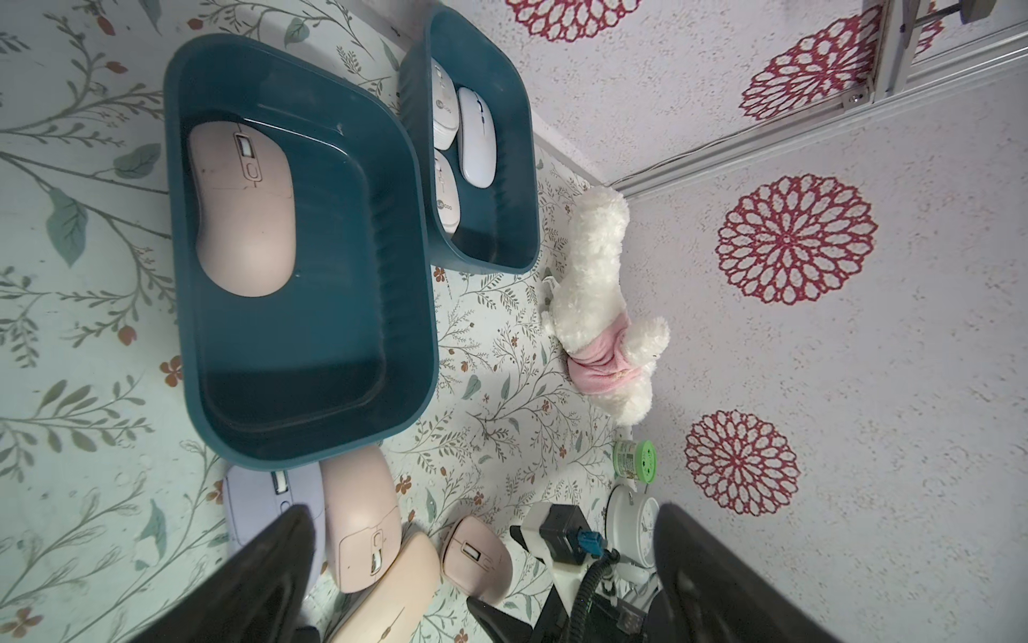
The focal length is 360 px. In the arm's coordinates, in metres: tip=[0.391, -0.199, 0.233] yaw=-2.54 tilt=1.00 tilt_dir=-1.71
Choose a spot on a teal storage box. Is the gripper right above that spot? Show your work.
Teal storage box: pixel (312, 365)
Spot straight below the gripper: (273, 452)
Offset right in the picture ≈ 0.038 m
Offset up in the picture ≈ 0.054 m
Picture right, in the arm's axes = (cos(yaw), sin(yaw)) = (cos(-2.54), sin(-2.54)) = (-0.824, -0.566)
Picture up, in the arm's axes = (-sin(yaw), cos(yaw)) = (0.566, -0.824)
Move = offset right × picture right + offset up × picture up = 0.038 × (-0.824, -0.566) + 0.054 × (0.566, -0.824) = (-0.001, -0.066) m
Goal = tip + move = (0.391, -0.199) + (-0.001, -0.066) = (0.390, -0.265) m
Distance to move = √((-0.001)² + (-0.066)²) = 0.066 m
Lined up (within 0.02 m)? 0.066 ≥ 0.02, so no
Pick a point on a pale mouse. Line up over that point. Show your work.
Pale mouse: pixel (241, 166)
Spot straight below the gripper: (273, 452)
Offset right in the picture ≈ -0.033 m
Offset up in the picture ≈ 0.168 m
Picture right, in the arm's axes = (cos(yaw), sin(yaw)) = (cos(-2.54), sin(-2.54)) = (-0.824, -0.566)
Picture up, in the arm's axes = (-sin(yaw), cos(yaw)) = (0.566, -0.824)
Move = offset right × picture right + offset up × picture up = -0.033 × (-0.824, -0.566) + 0.168 × (0.566, -0.824) = (0.122, -0.120) m
Goal = tip + move = (0.391, -0.199) + (0.122, -0.120) = (0.513, -0.319) m
Distance to move = √(0.122² + (-0.120)²) = 0.171 m
Lined up before moving (within 0.02 m)? 0.171 ≥ 0.02, so no
